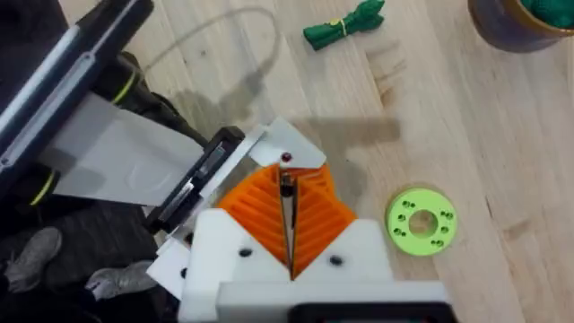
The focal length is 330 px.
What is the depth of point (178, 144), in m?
0.22
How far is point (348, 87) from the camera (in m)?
0.43
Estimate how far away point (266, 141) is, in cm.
25.7
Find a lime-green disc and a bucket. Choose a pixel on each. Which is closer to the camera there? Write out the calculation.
Lime-green disc: at (419, 207), depth ≈ 42.4 cm
Bucket: at (511, 30), depth ≈ 35.8 cm
Comparison: 35.8 < 42.4
Closer: bucket
